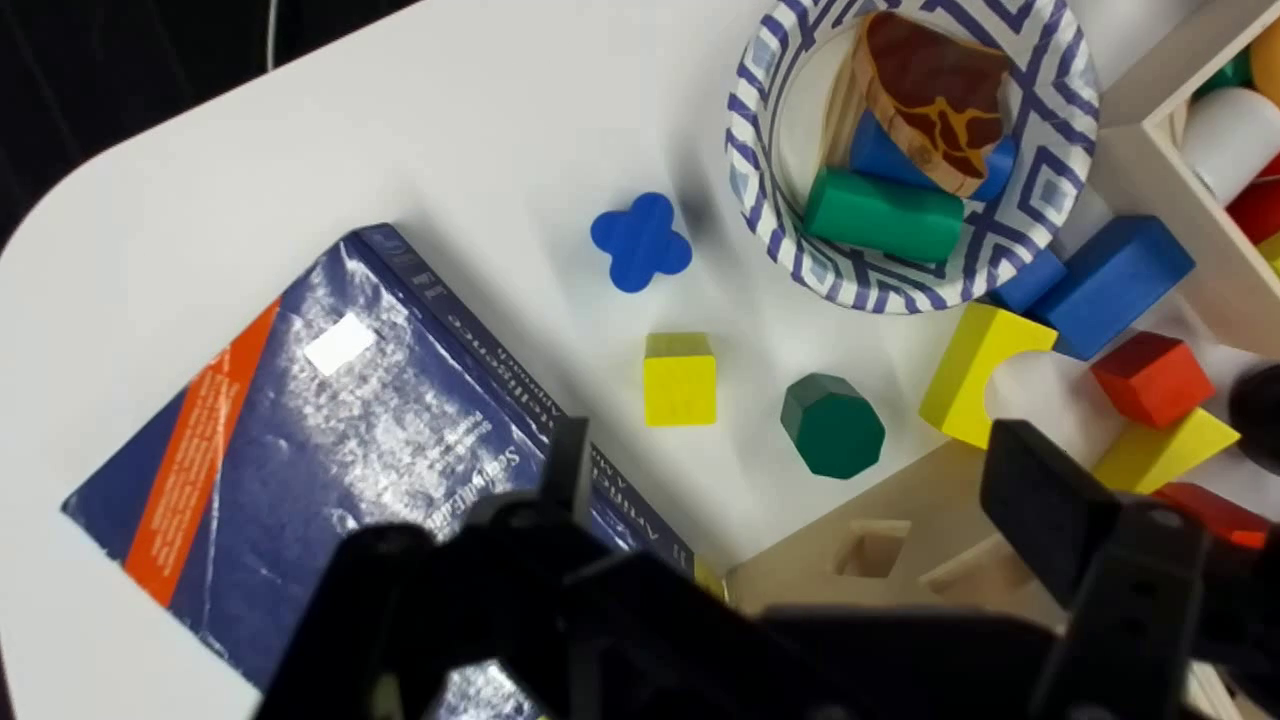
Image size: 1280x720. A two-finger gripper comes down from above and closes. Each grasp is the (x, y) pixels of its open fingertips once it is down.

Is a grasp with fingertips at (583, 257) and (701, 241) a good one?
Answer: Yes

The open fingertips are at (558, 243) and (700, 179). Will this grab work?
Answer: Yes

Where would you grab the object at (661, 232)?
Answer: [[585, 266], [700, 213]]

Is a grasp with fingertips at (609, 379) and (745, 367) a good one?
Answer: Yes

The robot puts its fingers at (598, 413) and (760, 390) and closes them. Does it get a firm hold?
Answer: Yes

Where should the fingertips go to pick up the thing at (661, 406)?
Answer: [[621, 378], [732, 373]]

